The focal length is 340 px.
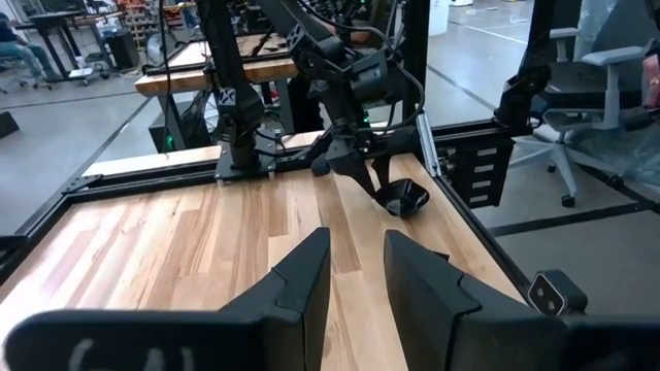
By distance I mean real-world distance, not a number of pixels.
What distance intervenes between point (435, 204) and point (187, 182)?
501 mm

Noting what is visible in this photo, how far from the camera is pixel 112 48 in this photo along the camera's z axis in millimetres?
4782

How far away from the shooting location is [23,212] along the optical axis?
2.206m

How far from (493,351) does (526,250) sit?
177.7 centimetres

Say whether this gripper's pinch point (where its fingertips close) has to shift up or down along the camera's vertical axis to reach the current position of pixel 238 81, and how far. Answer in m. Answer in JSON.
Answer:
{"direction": "up", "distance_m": 0.213}

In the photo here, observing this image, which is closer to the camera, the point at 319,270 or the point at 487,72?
the point at 319,270

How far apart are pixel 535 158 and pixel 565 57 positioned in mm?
625

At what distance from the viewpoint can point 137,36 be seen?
489.6 centimetres

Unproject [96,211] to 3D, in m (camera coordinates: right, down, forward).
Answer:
(-0.465, 0.047, 0.653)

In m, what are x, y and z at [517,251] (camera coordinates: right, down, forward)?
(0.871, 0.300, 1.562)

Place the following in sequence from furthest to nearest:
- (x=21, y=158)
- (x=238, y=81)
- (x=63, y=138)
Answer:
(x=63, y=138) → (x=21, y=158) → (x=238, y=81)

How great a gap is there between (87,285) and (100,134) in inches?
134.26

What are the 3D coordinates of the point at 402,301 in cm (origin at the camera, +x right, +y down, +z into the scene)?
(1.9, 3.0, 8.8)

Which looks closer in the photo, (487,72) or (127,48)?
(487,72)

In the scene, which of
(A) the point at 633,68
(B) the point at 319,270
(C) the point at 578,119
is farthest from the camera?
(C) the point at 578,119

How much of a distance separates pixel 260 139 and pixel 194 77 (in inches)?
35.51

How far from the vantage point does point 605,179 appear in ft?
6.475

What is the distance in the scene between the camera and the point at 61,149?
3.011 m

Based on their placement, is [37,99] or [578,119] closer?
[578,119]

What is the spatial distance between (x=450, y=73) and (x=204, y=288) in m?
3.681

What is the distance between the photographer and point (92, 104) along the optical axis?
13.297ft

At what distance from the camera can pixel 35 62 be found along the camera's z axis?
457.2 centimetres

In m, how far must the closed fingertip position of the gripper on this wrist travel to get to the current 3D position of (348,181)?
0.552

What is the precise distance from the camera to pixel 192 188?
2.283 feet

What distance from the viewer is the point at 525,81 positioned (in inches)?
27.32

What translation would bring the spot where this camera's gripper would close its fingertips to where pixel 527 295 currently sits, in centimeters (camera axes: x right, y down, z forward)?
(22.3, 10.9, 28.6)

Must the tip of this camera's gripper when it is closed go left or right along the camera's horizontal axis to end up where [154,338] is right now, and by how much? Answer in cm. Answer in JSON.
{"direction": "left", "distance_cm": 2.9}
